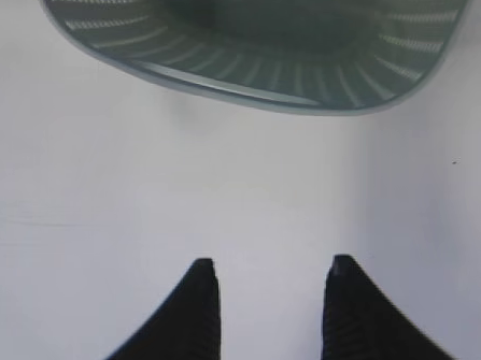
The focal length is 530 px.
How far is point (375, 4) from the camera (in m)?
0.263
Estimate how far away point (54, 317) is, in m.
0.305
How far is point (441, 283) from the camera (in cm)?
28.9
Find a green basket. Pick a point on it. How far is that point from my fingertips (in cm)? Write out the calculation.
Where the fingertips would meet: pixel (268, 271), depth ≈ 12.1 cm
Green basket: pixel (300, 17), depth ≈ 26.6 cm
Ahead = object depth - fingertip depth = 26.6 - 12.1 = 14.5 cm
Right of the fingertips ≈ 1.5 cm
Down from the fingertips ≈ -9.8 cm
Total distance = sqrt(ahead^2 + right^2 + down^2) = sqrt(14.5^2 + 1.5^2 + (-9.8)^2) = 17.6 cm
